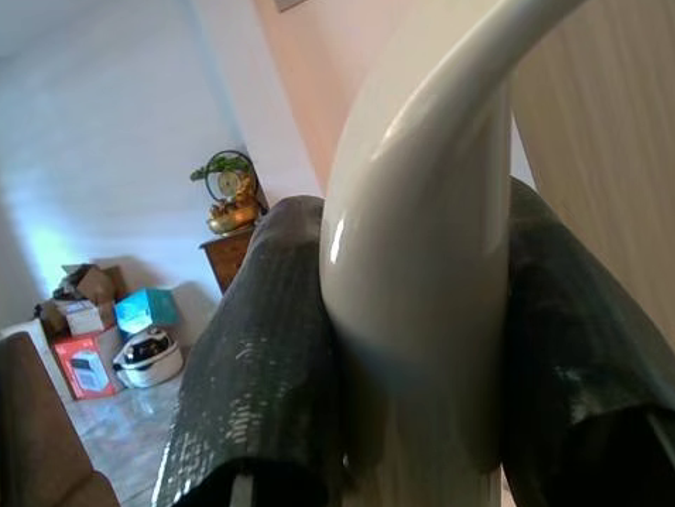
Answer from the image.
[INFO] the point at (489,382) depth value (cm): 6.8
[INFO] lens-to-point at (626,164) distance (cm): 71.8
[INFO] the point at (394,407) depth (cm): 6.8
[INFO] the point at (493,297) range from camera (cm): 6.4
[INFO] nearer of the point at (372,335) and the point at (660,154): point at (372,335)
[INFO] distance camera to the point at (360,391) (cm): 6.8
